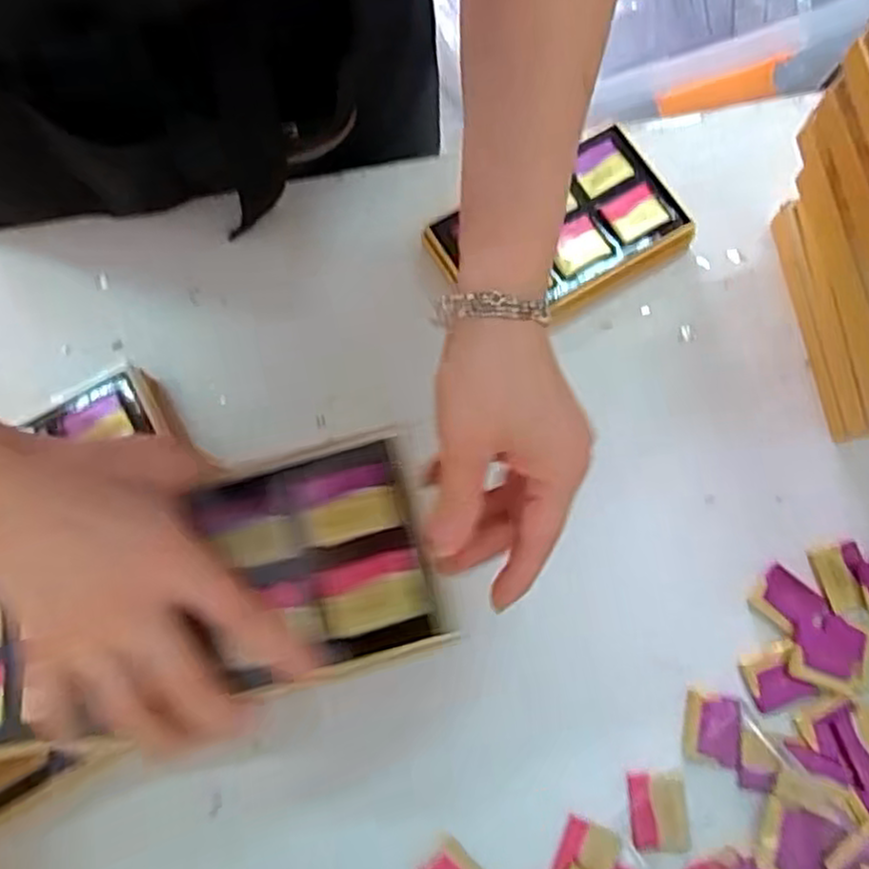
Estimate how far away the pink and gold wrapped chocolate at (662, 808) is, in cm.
42.9
